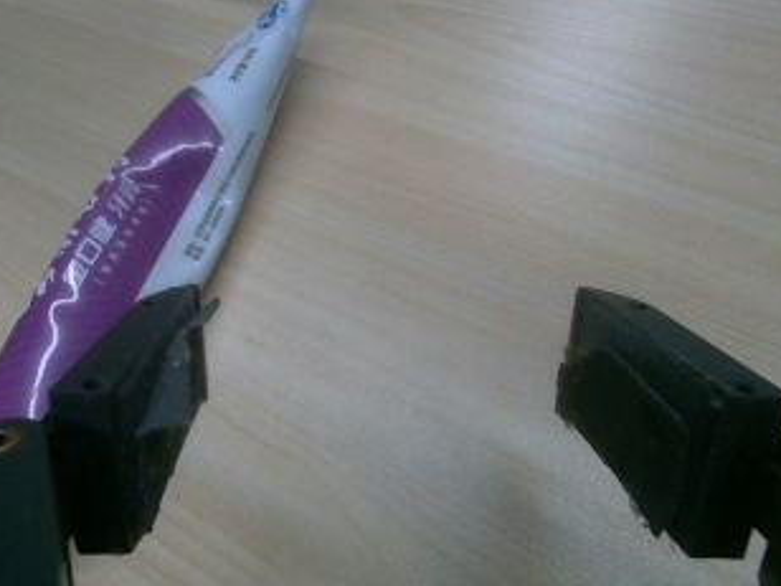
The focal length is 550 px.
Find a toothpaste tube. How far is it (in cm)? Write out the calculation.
Pixel: (145, 239)
Edge pixels: (104, 180), (219, 250)
Size in the image = √((219 - 104)² + (250 - 180)²) = 135 px
True size ≈ 3.6 cm
Distance from the camera = focal length · true size / size in the image = 550 · 3.6 / 135 = 14.7 cm
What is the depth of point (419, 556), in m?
0.12
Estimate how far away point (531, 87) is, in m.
0.20
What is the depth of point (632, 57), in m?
0.20
